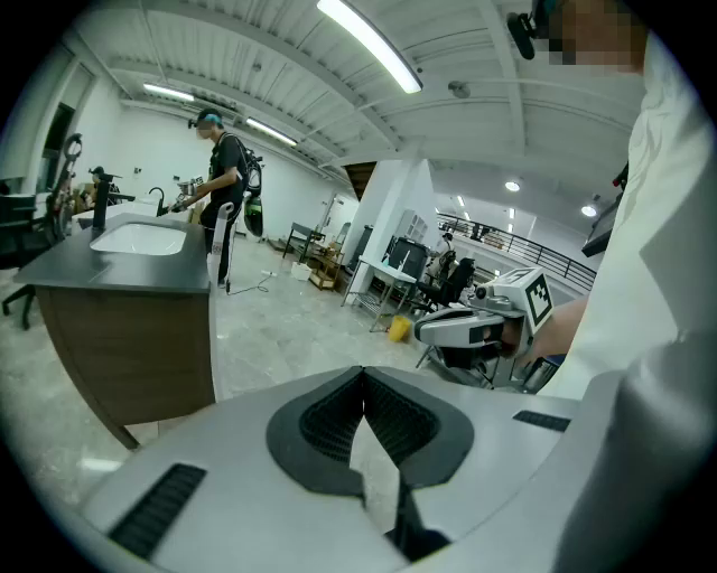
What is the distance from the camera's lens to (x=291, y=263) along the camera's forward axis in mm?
3443

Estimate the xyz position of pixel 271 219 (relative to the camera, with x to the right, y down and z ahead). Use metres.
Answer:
(-2.383, -1.787, 4.127)

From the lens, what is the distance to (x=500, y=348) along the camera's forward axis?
17.7 cm

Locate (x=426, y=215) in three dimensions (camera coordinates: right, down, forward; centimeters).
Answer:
(175.4, -185.6, 411.4)

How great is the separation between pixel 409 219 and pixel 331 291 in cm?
249.7

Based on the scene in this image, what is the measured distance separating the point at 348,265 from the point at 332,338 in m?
1.847

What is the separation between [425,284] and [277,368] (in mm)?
2225

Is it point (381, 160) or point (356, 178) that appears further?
point (356, 178)

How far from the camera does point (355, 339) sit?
175.9 centimetres

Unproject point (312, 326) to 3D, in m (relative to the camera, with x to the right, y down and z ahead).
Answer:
(-0.486, 0.415, 1.666)

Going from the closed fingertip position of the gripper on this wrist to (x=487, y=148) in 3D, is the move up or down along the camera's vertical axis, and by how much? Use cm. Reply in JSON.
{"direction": "up", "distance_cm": 178.5}

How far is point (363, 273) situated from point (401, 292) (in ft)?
2.056

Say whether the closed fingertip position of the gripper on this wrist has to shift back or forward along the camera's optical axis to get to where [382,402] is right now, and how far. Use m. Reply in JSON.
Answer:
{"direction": "back", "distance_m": 0.032}

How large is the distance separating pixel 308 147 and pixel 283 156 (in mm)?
706

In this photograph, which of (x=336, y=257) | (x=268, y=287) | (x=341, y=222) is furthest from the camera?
(x=341, y=222)

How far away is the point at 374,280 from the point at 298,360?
1.851 m

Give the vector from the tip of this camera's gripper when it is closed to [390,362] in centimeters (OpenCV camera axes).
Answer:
(30.2, 72.0, 149.9)

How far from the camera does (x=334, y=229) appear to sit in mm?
4754

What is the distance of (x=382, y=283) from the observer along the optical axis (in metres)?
2.731

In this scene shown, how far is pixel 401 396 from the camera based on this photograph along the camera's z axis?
6.6 centimetres

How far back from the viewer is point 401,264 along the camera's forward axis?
7.436ft

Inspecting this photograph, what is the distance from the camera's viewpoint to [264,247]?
380.9cm

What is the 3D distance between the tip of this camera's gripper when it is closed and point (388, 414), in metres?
0.039

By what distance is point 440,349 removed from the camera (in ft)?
0.709

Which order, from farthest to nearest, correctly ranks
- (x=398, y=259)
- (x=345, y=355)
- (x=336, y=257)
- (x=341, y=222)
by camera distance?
(x=341, y=222) > (x=336, y=257) > (x=398, y=259) > (x=345, y=355)

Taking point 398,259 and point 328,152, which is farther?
point 328,152

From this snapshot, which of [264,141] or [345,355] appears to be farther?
[264,141]
